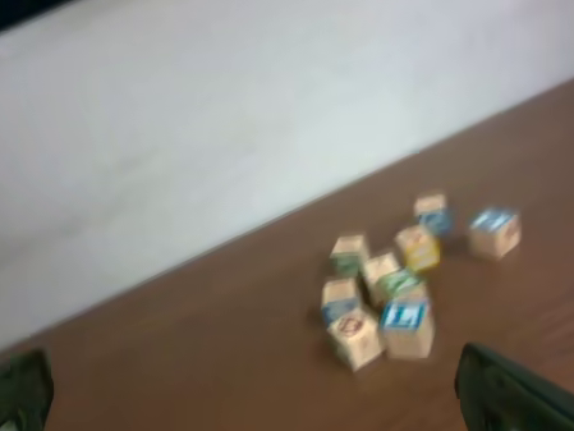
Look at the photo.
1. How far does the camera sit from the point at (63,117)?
52.9 centimeters
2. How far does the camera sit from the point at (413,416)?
28.7 centimeters
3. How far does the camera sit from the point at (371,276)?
39.0 centimeters
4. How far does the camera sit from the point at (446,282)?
39.5 centimeters
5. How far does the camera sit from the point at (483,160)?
58.7 centimeters
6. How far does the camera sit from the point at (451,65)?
66.5 centimeters
